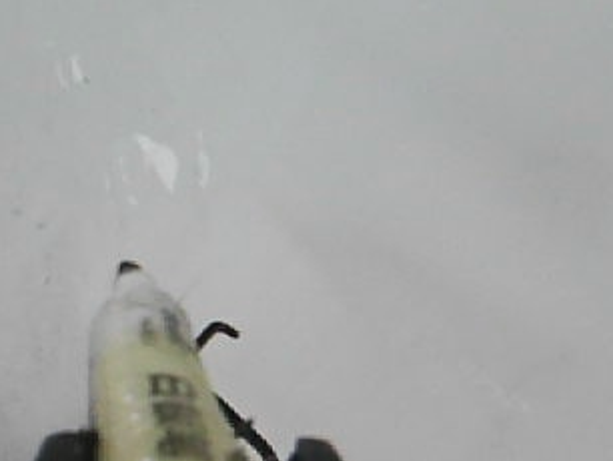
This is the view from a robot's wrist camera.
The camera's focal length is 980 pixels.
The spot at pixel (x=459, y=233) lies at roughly 0.23 meters from the camera.
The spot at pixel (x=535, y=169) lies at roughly 0.23 meters from the camera.
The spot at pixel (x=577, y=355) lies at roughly 0.22 meters from the camera.
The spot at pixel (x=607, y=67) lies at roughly 0.23 meters from the camera.
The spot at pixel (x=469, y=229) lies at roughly 0.23 meters from the camera.
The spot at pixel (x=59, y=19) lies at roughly 0.28 meters from the camera.
